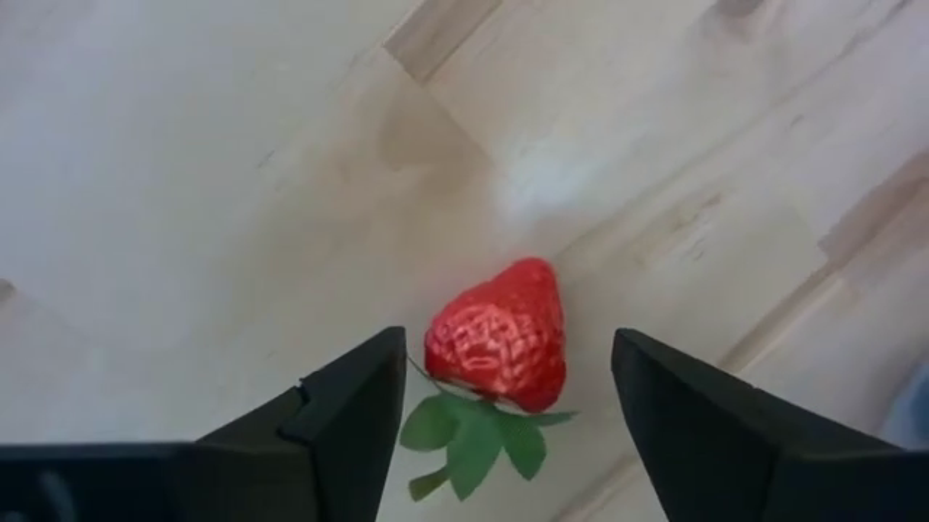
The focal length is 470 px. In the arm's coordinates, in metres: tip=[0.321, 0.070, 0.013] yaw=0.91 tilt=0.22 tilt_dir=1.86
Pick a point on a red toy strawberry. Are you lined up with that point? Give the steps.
Red toy strawberry: pixel (498, 337)
Spot straight below the gripper: (512, 349)
Offset right in the picture ≈ -0.005 m
Offset up in the picture ≈ 0.006 m
Picture right, in the arm's axes = (cos(yaw), sin(yaw)) = (cos(0.91), sin(0.91)) = (0.614, 0.790)
Picture up, in the arm's axes = (-sin(yaw), cos(yaw)) = (-0.790, 0.614)
Move = offset right × picture right + offset up × picture up = -0.005 × (0.614, 0.790) + 0.006 × (-0.790, 0.614) = (-0.008, 0.000) m
New position = tip + move = (0.321, 0.070) + (-0.008, 0.000) = (0.313, 0.070) m
Distance to move = √((-0.008)² + 0.000²) = 0.008 m
Lined up (within 0.02 m)? 0.008 < 0.02, so yes
